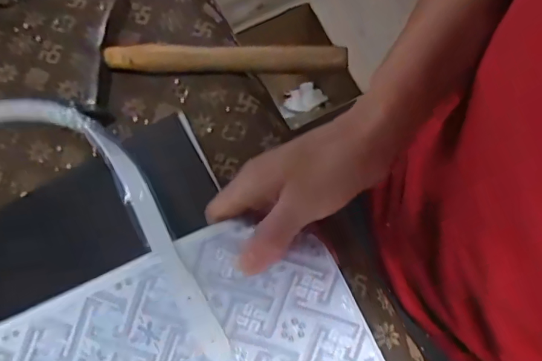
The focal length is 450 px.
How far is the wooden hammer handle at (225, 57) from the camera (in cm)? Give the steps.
Edge pixels: (103, 57), (348, 59)
True size ≈ 22.3 cm
Apparent size = √((348 − 103)² + (59 − 57)²) = 245 px
Distance = focal length × true size / apparent size = 450 × 22.3 / 245 = 41.0 cm
